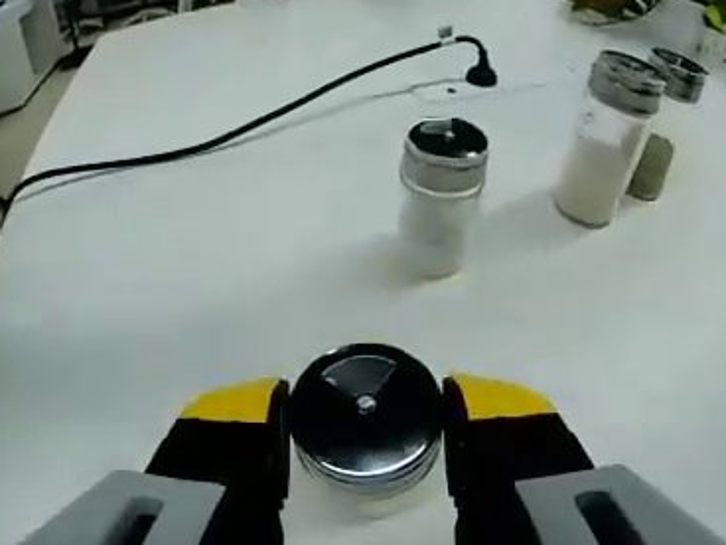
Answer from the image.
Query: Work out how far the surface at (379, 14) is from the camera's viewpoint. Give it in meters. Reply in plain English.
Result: The distance from the camera to the surface at (379, 14) is 0.632 m.
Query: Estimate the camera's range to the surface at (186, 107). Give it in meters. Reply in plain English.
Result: The surface at (186, 107) has a depth from the camera of 0.404 m.
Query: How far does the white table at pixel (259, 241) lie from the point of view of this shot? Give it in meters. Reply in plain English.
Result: Looking through the camera, the white table at pixel (259, 241) is about 0.275 m away.
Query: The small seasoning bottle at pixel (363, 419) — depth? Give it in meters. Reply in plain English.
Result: Relative to the camera, the small seasoning bottle at pixel (363, 419) sits at a depth of 0.104 m.
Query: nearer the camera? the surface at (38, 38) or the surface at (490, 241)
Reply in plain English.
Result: Looking at the surface at (38, 38) and the surface at (490, 241), what sits nearer the lens is the surface at (490, 241).
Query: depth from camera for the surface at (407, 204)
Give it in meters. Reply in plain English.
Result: The z-distance from the camera to the surface at (407, 204) is 0.220 m.
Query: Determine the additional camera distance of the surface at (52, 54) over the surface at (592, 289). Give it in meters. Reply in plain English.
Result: Relative to the camera, the surface at (52, 54) is deeper than the surface at (592, 289) by 2.219 m.
